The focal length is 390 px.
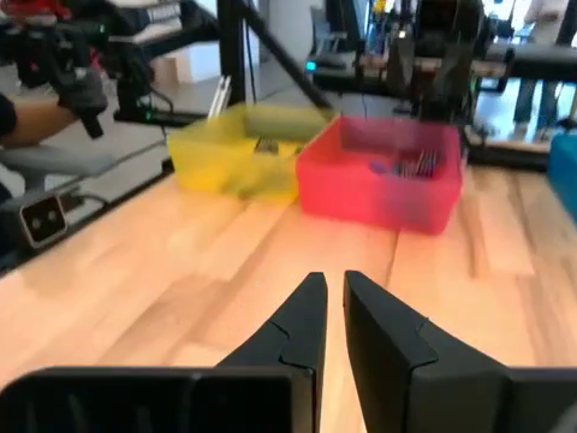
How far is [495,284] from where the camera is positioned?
352mm

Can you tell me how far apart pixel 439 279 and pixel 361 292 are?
299mm

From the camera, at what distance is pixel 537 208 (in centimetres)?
49.2

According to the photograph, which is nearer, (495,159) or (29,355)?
(29,355)

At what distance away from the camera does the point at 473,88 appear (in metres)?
0.469

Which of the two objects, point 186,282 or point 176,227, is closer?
point 186,282

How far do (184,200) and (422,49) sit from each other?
1.132 feet

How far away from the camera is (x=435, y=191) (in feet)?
1.297

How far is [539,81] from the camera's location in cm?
95.0

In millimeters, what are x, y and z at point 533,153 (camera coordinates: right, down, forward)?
(412, -106, 638)

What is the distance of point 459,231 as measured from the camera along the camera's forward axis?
436mm

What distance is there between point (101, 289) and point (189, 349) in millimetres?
113

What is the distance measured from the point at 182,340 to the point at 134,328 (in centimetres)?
4.1

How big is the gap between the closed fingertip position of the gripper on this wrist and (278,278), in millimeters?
254

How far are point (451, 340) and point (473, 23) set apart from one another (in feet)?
1.524

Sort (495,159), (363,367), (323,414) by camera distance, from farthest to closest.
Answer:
(495,159) → (323,414) → (363,367)

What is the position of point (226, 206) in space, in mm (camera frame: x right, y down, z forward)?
(-77, -13, 489)

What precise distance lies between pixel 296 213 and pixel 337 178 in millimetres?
71

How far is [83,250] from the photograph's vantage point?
39.4cm

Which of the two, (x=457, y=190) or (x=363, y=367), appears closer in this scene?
(x=363, y=367)

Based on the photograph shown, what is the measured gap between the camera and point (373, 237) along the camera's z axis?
0.424 m

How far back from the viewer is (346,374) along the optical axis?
26.3cm

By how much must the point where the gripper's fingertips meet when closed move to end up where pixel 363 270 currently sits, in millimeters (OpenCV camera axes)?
(58, 32, 262)

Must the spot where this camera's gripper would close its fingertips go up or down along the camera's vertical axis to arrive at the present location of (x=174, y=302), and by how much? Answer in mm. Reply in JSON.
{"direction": "down", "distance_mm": 53}

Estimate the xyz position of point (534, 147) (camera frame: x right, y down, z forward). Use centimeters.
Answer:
(43.0, -12.1, 66.2)

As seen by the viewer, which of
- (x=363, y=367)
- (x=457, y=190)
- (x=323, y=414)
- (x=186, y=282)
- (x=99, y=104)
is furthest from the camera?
(x=99, y=104)

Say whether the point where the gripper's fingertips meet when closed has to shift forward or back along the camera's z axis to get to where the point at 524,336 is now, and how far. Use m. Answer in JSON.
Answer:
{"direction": "forward", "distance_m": 0.185}
